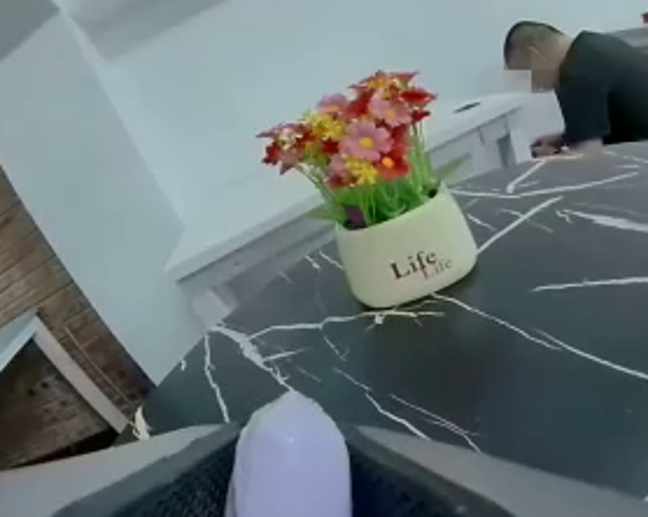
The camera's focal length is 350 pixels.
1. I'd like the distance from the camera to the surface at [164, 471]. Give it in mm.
69 mm.
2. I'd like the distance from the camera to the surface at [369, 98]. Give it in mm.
241 mm.
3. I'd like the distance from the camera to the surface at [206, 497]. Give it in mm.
76 mm.
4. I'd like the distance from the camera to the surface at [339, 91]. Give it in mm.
1090 mm.
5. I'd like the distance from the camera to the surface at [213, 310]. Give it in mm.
644 mm.
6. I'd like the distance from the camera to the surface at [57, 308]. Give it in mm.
1123 mm.
